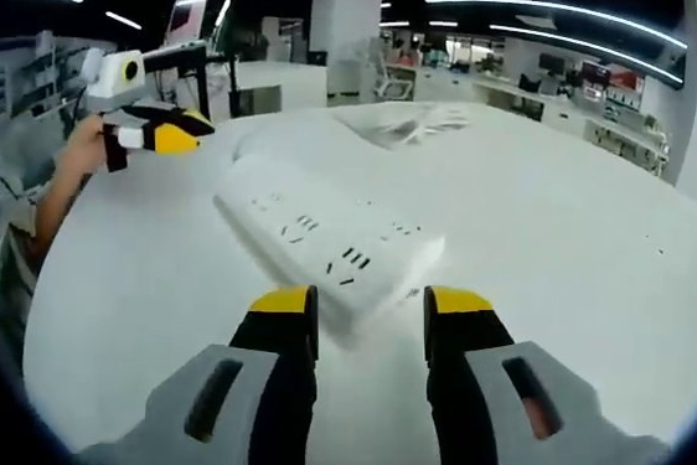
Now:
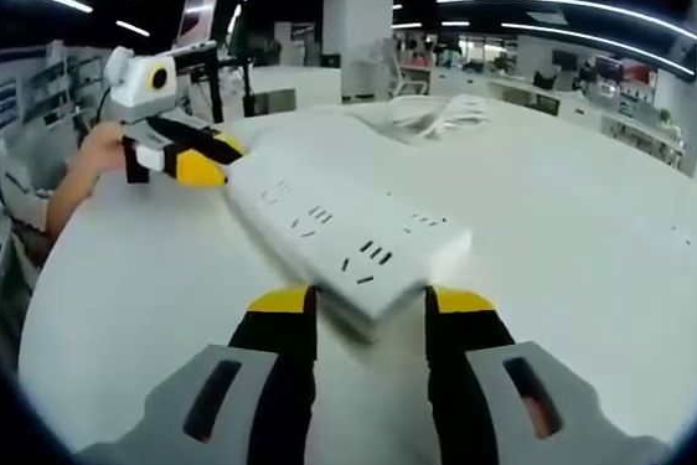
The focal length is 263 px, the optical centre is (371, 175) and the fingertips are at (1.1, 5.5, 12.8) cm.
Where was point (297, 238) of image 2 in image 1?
[285, 243]
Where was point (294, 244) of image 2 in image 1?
[283, 248]
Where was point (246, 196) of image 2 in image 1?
[237, 202]
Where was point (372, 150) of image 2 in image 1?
[354, 157]
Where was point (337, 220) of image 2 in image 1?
[323, 227]
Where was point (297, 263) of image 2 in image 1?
[286, 265]
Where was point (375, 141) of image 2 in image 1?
[357, 147]
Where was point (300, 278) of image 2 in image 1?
[290, 279]
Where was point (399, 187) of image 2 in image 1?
[379, 195]
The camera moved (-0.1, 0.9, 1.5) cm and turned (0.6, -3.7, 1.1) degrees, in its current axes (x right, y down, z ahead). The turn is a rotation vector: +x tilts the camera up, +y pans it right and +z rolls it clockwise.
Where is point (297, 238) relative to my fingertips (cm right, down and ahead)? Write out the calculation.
Match in image 1: (285, 243)
Lens distortion: small
With the camera's turn undone = (285, 243) rotated by (-0.6, 3.7, -1.1) degrees = (305, 246)
Parallax in x = 305 − 297 = 8 px, too small to triangulate
Depth by eye ≈ 14.4 cm
Right of the camera ≈ -4.3 cm
Down from the camera ≈ 3.6 cm
Offset = (right, down, depth) − fingertips = (-4.3, 3.6, 14.4) − (1.1, 5.5, 12.8) = (-5.4, -1.9, 1.6) cm
Between the fingers? no
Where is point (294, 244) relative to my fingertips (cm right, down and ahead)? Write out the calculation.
Match in image 1: (283, 248)
Lens distortion: small
With the camera's turn undone = (283, 248) rotated by (-0.6, 3.7, -1.1) degrees = (303, 251)
Parallax in x = 303 − 294 = 9 px, too small to triangulate
Depth by eye ≈ 14.0 cm
Right of the camera ≈ -4.3 cm
Down from the camera ≈ 3.9 cm
Offset = (right, down, depth) − fingertips = (-4.3, 3.9, 14.0) − (1.1, 5.5, 12.8) = (-5.4, -1.6, 1.2) cm
Between the fingers? no
